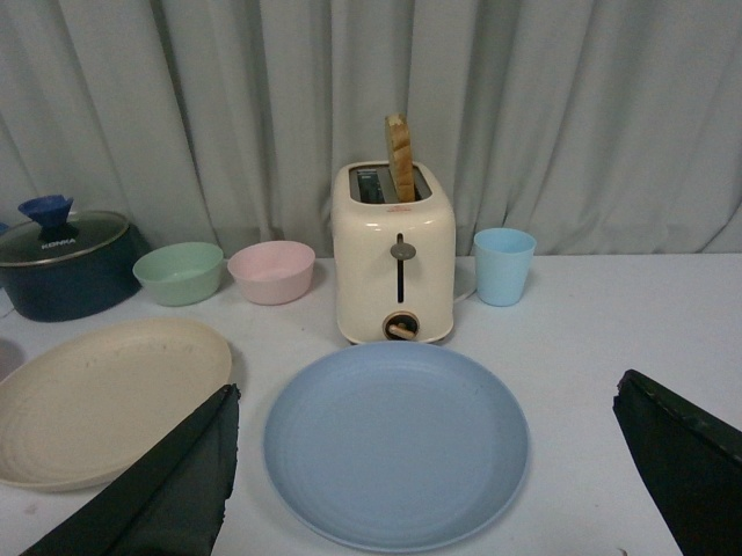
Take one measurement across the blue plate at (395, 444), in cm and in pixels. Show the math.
Real span ≈ 22.0 cm
Edge pixels: (263, 447), (529, 447)
Span in pixels = 529 - 263 = 266 px
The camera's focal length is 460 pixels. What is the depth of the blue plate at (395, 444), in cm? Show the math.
Depth = focal length × real span / span in pixels = 460 × 22.0 / 266 = 38.0 cm
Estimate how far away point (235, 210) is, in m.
0.688
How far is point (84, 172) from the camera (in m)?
0.646
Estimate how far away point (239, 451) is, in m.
0.415
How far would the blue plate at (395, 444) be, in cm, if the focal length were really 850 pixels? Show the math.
Depth = focal length × real span / span in pixels = 850 × 22.0 / 266 = 70.3 cm
